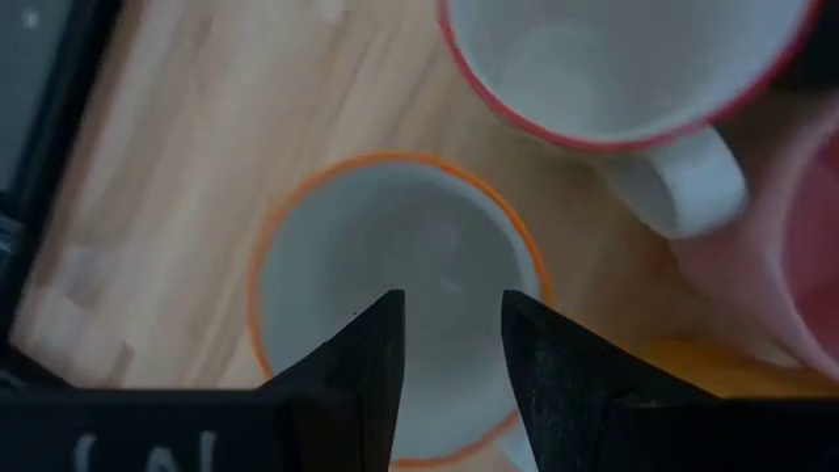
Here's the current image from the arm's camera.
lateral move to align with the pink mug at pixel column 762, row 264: 77 millimetres to the right.
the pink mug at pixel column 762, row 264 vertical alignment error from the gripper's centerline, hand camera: 13 millimetres up.
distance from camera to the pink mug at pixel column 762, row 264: 107 millimetres.
